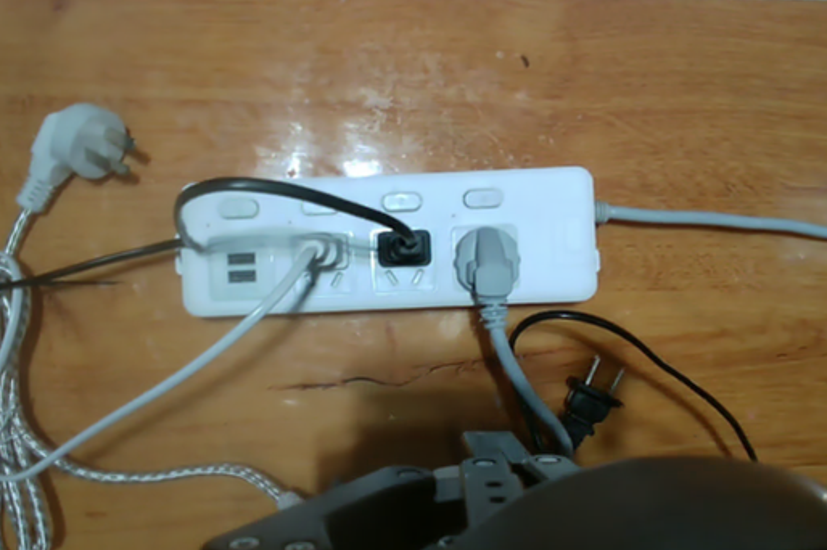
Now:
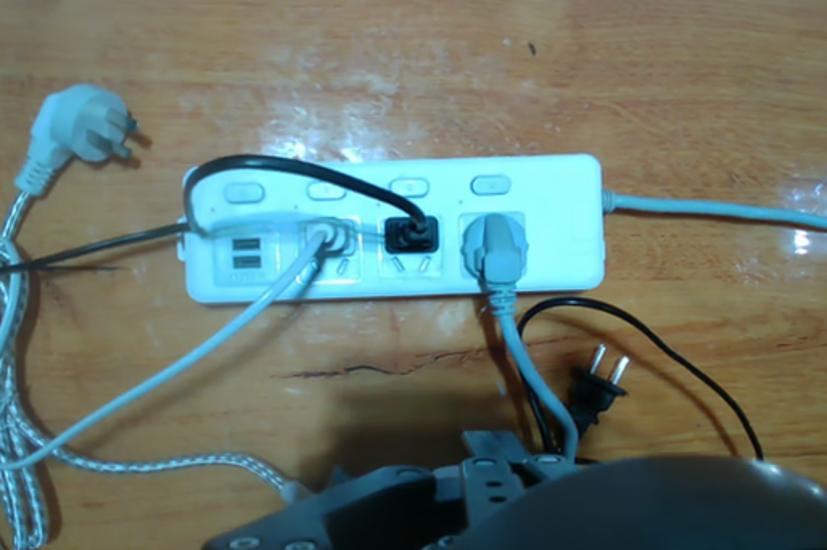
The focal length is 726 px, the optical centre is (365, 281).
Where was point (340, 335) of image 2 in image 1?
[336, 347]
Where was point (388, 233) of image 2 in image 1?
[381, 247]
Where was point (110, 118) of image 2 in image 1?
[108, 136]
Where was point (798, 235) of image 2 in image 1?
[797, 244]
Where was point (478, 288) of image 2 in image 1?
[471, 301]
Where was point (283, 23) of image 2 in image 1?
[278, 39]
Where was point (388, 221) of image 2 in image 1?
[380, 235]
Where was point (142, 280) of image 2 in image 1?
[141, 294]
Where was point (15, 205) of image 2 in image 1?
[17, 221]
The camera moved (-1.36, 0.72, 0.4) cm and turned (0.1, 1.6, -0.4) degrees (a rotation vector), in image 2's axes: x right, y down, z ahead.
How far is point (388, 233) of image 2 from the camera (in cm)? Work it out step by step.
Match in image 1: (381, 247)
Lens distortion: small
Without the rotation = (381, 247) rotated by (-0.1, -1.6, 0.4) degrees = (361, 248)
Shift in x = 361 - 388 = -27 px
Pixels from centre = 361 - 365 = -4 px
Depth = (focal length × move right - pixels from centre × move ahead) / shift = (726 × (-1.36) - (-4) × 0.4) / (-27) = (-987.36 - (-1.6)) / (-27) = -985.76 / (-27) = 36.5 cm
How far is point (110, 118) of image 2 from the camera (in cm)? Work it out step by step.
Match in image 1: (108, 136)
Lens distortion: small
Without the rotation = (108, 136) rotated by (-0.1, -1.6, 0.4) degrees = (86, 134)
Shift in x = 86 - 110 = -24 px
Pixels from centre = 86 - 365 = -279 px
Depth = (focal length × move right - pixels from centre × move ahead) / shift = (726 × (-1.36) - (-279) × 0.4) / (-24) = (-987.36 - (-111.6)) / (-24) = -875.76 / (-24) = 36.5 cm
